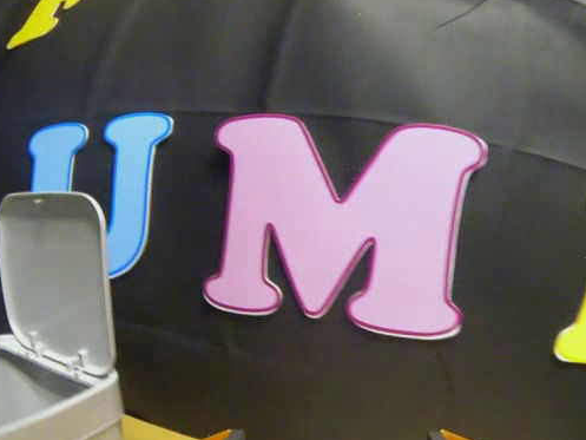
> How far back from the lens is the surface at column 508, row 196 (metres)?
Approx. 0.420 m
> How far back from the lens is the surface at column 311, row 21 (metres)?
Approx. 0.516 m
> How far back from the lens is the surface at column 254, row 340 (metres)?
Approx. 0.487 m
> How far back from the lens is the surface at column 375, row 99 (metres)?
Approx. 0.473 m
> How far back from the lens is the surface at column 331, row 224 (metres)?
Approx. 0.457 m
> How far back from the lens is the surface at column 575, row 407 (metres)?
Approx. 0.377 m
